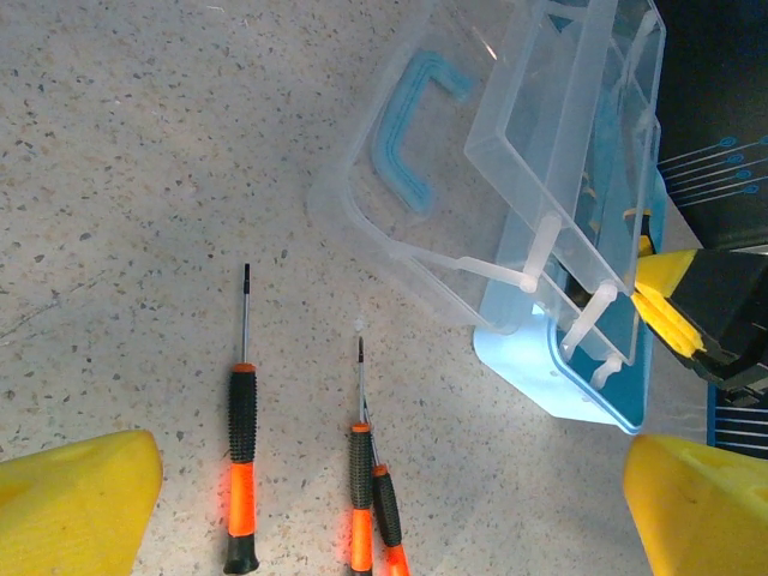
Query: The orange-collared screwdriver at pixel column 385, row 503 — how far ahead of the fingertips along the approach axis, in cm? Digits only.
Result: 11.6
